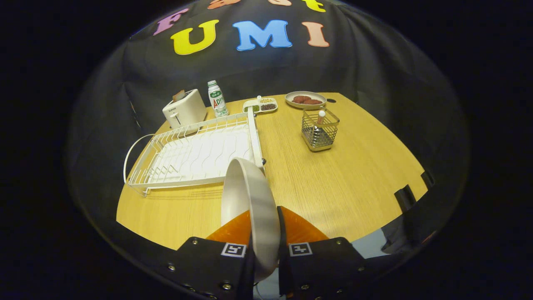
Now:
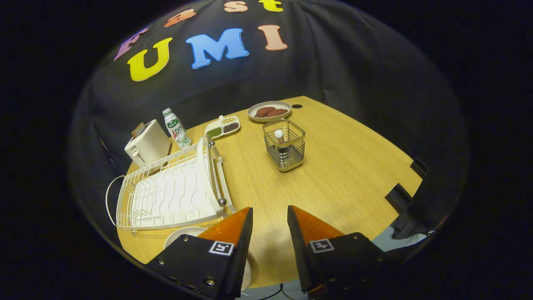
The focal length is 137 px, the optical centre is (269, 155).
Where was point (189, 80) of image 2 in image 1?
[233, 60]
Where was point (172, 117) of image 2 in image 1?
[216, 88]
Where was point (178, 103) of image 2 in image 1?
[219, 79]
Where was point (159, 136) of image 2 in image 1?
[198, 104]
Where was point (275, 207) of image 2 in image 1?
[302, 179]
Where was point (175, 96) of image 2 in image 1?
[217, 72]
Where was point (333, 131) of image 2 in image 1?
[361, 128]
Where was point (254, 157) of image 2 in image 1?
[288, 136]
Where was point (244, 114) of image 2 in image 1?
[281, 98]
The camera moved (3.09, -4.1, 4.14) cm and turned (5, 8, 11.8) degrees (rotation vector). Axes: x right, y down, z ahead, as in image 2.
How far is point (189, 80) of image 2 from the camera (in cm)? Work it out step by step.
In image 1: (233, 60)
Lens distortion: too large to triangulate
Depth: about 56.4 cm
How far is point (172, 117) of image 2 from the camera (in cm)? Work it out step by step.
In image 1: (216, 88)
Lens distortion: too large to triangulate
Depth: about 37.6 cm
